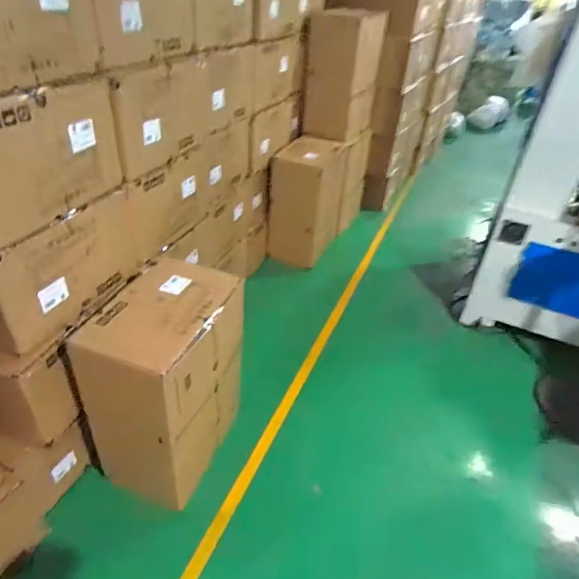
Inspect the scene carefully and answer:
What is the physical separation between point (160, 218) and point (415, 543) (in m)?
1.499

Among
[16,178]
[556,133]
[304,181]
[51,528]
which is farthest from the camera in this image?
[304,181]

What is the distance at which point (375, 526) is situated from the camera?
60.32 inches

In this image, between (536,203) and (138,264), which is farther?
(536,203)

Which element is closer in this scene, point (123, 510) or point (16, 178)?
point (16, 178)

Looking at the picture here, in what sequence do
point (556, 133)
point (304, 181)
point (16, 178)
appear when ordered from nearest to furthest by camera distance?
1. point (16, 178)
2. point (556, 133)
3. point (304, 181)

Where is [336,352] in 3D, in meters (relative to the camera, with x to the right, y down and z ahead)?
(0.239, 0.320, 2.166)

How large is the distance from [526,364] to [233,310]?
169.0cm

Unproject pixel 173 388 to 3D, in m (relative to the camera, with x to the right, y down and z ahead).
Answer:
(-0.325, 0.277, 1.194)

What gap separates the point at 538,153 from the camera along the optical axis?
2138mm

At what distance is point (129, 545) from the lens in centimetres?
151.3

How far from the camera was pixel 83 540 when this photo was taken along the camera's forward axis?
1.470m

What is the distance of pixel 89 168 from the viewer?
4.095 ft

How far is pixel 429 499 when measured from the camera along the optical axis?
156.4 cm

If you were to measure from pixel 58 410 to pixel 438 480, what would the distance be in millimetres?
1353

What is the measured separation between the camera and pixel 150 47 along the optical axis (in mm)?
1363

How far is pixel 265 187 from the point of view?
101.86 inches

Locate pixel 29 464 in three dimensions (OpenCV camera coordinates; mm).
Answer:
(-802, 539, 1315)

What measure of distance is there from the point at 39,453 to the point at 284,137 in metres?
2.077

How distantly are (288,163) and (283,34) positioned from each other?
665mm

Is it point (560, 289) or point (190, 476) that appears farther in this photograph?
point (560, 289)

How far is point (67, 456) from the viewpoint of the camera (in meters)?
1.461

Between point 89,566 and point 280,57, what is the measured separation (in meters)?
2.435
